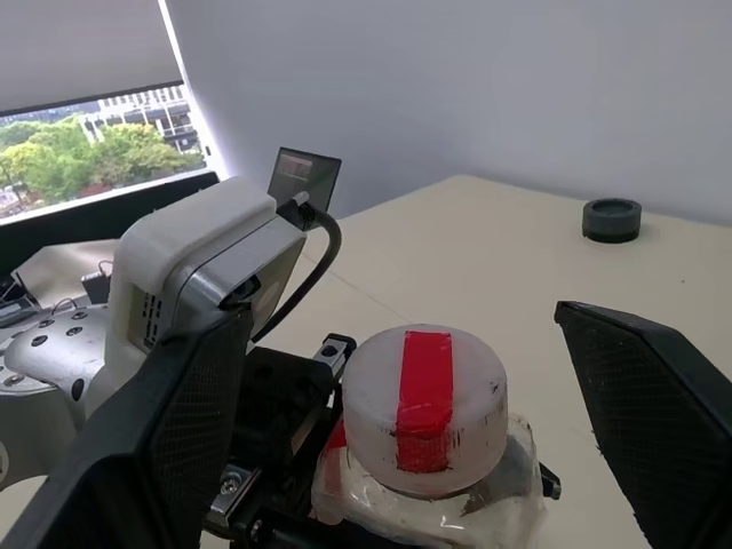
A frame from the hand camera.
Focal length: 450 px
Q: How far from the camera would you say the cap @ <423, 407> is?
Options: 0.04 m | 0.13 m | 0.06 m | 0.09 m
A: 0.09 m
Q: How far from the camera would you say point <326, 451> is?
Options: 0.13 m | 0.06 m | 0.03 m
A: 0.13 m
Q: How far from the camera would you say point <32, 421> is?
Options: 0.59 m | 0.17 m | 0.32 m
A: 0.17 m
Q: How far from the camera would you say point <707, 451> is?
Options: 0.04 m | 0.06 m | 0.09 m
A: 0.06 m
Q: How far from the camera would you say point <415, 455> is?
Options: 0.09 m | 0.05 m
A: 0.09 m
